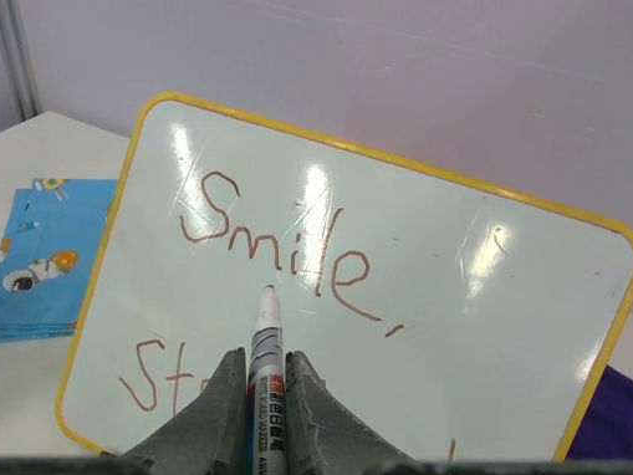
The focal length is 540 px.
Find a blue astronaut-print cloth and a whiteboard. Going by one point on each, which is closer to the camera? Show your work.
Blue astronaut-print cloth: at (46, 248), depth ≈ 63.1 cm
Whiteboard: at (457, 286), depth ≈ 33.4 cm
Depths: 33.4 < 63.1
Closer to the camera: whiteboard
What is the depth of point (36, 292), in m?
0.576
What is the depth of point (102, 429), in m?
0.415
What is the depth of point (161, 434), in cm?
8.8
